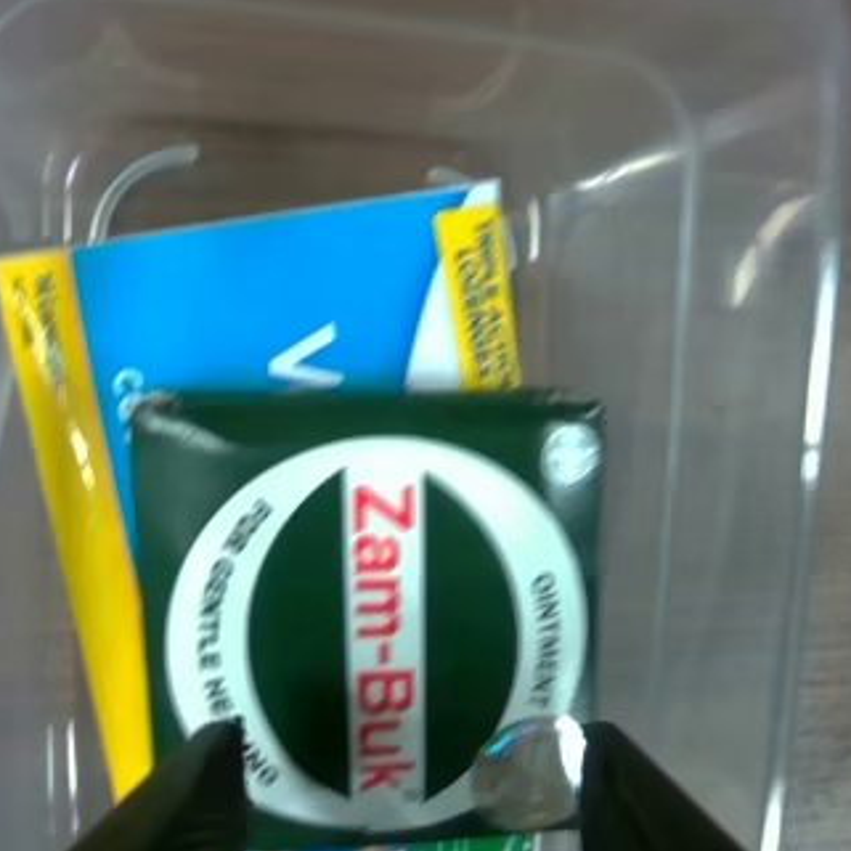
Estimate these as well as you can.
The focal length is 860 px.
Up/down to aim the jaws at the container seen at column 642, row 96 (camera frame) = up
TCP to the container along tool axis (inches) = 6.6
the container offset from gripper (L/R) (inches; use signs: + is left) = -2.2
